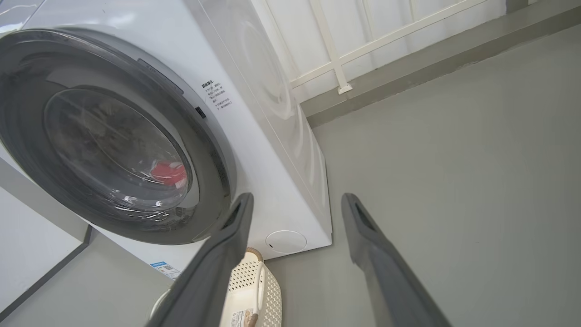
How long would a straight line from the spot at x=532, y=117 to the spot at x=318, y=42 be? Measure in inches. Answer in a sentence.

The Euclidean distance from the spot at x=532, y=117 to the spot at x=318, y=42 measures 34.5 inches.

Which of these is closer to the viewer: the spot at x=318, y=42 or the spot at x=532, y=117? Answer in a sentence.

Of the spot at x=318, y=42 and the spot at x=532, y=117, the shallower in depth is the spot at x=532, y=117.

Say the depth of the spot at x=449, y=114. Measure in inches. Answer in a sentence.

The spot at x=449, y=114 appears at a camera distance of 30.8 inches.

need distance the spot at x=213, y=128 to the spot at x=320, y=64
Measure in inches. Answer in a sentence.

The spot at x=213, y=128 and the spot at x=320, y=64 sit about 37.0 inches from each other.

Can you tell how far the spot at x=320, y=64 is from the camera? Measure in inches. Answer in a sentence.

From where the picture was taken, the spot at x=320, y=64 is about 45.5 inches away.

Where along the depth axis is the spot at x=203, y=191, counting from the camera? Measure in inches. Answer in a sentence.

In this image, the depth of the spot at x=203, y=191 is roughly 16.8 inches.

Depth comparison between the spot at x=213, y=128 and the spot at x=349, y=57: which is farther? Answer in a sentence.

Of the spot at x=213, y=128 and the spot at x=349, y=57, the more remote from the camera is the spot at x=349, y=57.

